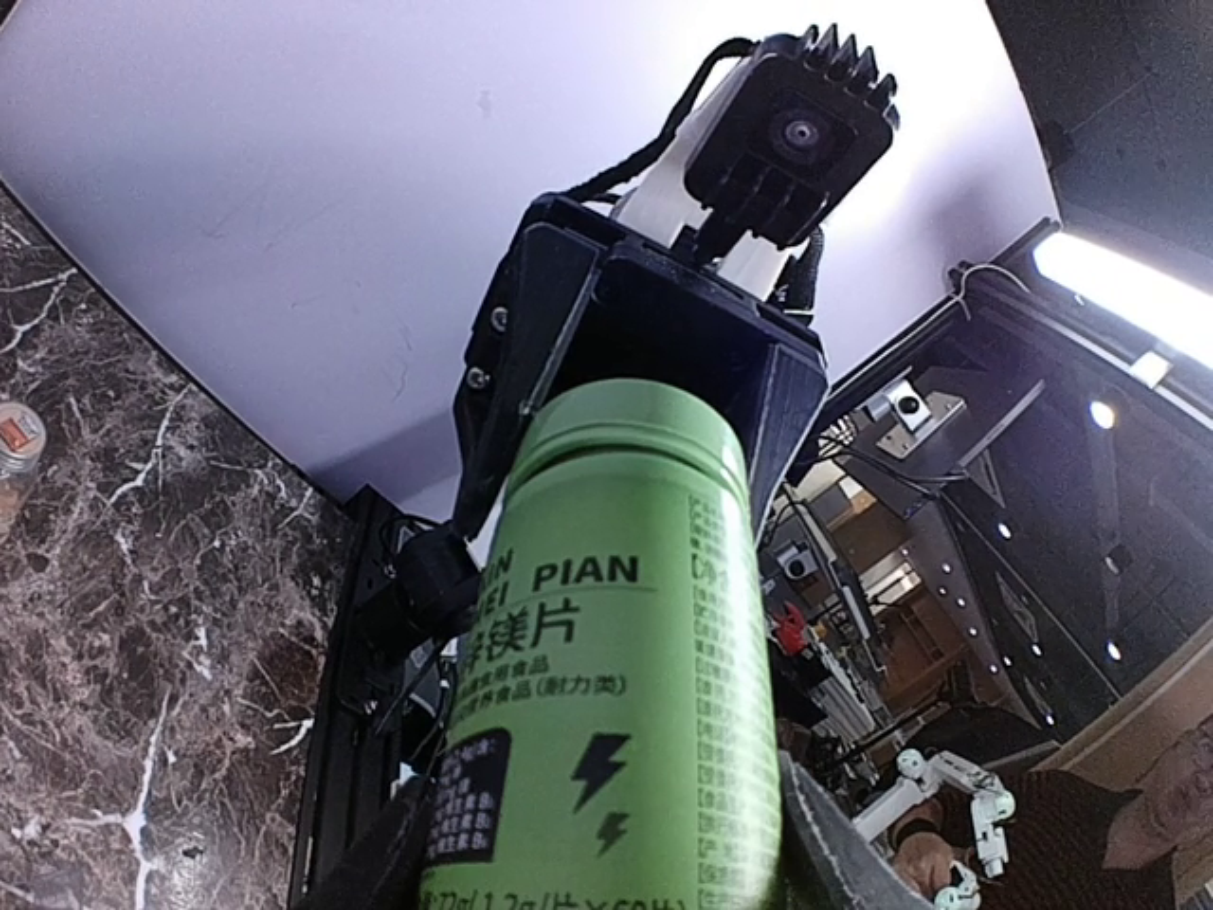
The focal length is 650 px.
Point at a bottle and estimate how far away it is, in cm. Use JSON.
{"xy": [609, 772], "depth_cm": 6.6}
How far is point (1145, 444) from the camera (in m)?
2.697
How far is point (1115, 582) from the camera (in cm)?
333.8
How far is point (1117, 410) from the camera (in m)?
2.858
